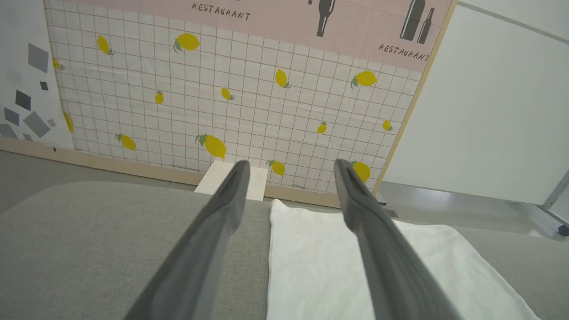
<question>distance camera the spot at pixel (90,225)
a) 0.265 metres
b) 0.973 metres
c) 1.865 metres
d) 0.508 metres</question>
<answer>a)</answer>
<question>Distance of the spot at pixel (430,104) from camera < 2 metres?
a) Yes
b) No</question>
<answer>a)</answer>
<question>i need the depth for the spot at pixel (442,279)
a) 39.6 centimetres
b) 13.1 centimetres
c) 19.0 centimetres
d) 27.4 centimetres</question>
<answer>d)</answer>
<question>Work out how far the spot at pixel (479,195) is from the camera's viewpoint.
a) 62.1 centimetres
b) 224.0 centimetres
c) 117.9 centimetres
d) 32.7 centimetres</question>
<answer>c)</answer>
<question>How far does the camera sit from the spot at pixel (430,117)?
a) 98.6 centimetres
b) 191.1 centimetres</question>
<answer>a)</answer>
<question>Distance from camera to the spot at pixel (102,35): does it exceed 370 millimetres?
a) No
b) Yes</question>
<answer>b)</answer>
